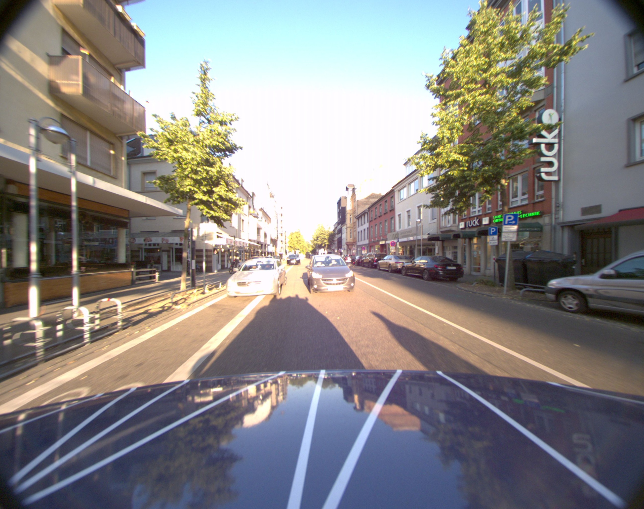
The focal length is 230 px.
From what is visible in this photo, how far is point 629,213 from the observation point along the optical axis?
25.7ft

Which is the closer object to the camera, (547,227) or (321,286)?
(321,286)

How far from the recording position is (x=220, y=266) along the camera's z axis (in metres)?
23.2

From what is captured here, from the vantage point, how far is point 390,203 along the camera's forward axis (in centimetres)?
3040

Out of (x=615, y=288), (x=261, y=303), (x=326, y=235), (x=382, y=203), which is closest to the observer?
(x=615, y=288)

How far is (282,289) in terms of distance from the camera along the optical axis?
10664mm

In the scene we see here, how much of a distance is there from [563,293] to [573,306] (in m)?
0.36

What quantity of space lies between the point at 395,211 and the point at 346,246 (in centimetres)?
3528

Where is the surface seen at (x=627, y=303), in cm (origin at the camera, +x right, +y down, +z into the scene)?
(638, 96, 474)

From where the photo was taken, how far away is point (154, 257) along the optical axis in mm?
21210

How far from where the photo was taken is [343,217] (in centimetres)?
7001

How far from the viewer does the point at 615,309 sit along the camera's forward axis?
16.2ft

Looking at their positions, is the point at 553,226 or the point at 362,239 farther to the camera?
the point at 362,239

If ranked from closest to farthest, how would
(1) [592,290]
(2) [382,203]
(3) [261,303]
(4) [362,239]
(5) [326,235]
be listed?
(1) [592,290] < (3) [261,303] < (2) [382,203] < (4) [362,239] < (5) [326,235]

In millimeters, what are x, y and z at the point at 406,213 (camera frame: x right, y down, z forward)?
(9399, -4948, 25585)

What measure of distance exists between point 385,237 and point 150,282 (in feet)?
90.4

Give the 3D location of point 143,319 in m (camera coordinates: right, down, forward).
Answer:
(-4.82, 1.67, 6.06)

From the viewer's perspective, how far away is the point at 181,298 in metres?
8.57

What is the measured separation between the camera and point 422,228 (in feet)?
60.8

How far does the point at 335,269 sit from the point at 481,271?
12.8 m

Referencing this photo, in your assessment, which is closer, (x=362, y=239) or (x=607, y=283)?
(x=607, y=283)

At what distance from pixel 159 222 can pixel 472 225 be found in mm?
25369

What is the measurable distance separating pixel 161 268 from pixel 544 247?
27382mm
